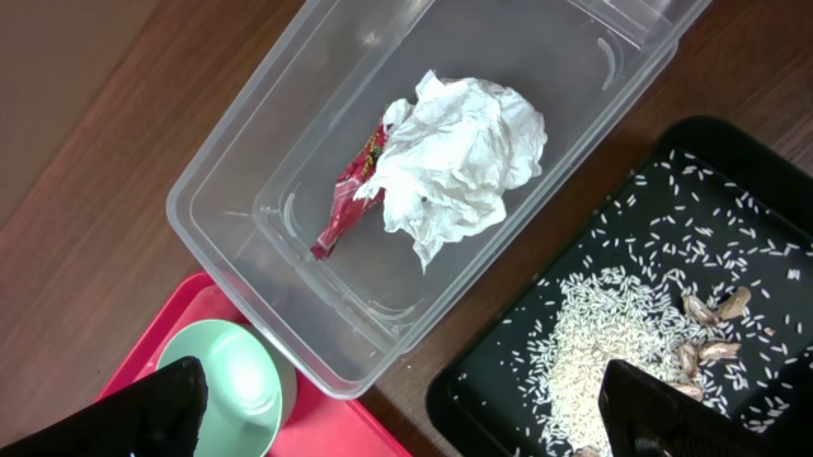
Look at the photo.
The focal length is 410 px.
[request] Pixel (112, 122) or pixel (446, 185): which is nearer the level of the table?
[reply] Pixel (112, 122).
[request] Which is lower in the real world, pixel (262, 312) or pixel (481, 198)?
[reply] Pixel (481, 198).
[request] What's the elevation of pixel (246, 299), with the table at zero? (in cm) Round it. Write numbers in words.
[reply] Ten centimetres.
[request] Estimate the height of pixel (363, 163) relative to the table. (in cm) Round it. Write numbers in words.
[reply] Two centimetres.
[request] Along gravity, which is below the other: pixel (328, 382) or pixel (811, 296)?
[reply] Pixel (811, 296).
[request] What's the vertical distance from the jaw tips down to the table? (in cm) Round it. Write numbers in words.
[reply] Twenty-three centimetres.
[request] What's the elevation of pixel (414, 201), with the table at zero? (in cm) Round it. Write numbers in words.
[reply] Three centimetres.
